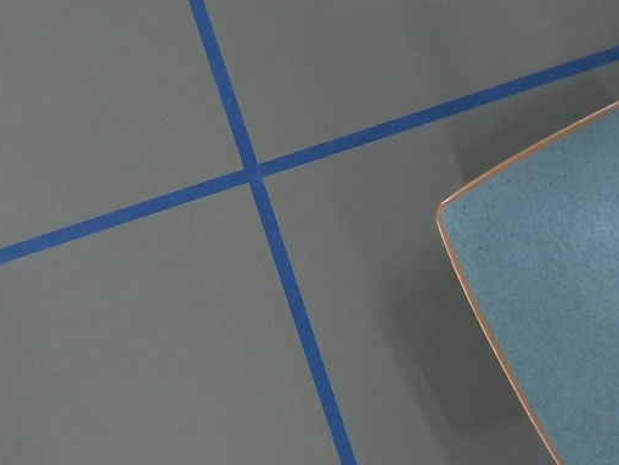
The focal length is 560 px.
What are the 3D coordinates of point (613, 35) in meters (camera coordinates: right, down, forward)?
(0.220, -0.142, 0.400)

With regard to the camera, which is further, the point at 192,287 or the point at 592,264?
the point at 192,287

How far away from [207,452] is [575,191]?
0.293 metres

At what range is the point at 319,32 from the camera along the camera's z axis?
39.9 cm

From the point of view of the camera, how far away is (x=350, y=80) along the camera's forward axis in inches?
15.66

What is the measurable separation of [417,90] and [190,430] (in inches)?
11.10

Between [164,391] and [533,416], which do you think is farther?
[164,391]

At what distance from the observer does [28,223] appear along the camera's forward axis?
39.2 centimetres

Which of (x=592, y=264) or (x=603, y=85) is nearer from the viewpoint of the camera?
(x=592, y=264)

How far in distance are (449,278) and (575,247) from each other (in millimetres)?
84

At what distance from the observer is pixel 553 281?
1.141 feet

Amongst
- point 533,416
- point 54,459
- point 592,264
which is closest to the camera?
point 533,416

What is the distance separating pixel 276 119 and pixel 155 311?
6.15 inches

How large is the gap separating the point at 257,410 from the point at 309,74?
0.772 feet

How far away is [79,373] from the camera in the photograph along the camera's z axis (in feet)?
1.266

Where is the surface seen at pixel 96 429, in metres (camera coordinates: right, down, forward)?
(-0.143, 0.132, 0.384)

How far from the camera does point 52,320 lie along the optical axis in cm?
38.8

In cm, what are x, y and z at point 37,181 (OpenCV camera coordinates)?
(-18.8, -3.5, 39.4)

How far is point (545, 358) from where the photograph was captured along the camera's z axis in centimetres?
33.7

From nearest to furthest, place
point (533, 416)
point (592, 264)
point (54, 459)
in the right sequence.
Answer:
point (533, 416) → point (592, 264) → point (54, 459)

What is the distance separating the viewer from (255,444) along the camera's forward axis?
15.13 inches

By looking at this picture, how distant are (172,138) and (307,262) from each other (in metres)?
0.128

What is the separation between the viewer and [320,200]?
1.292 ft
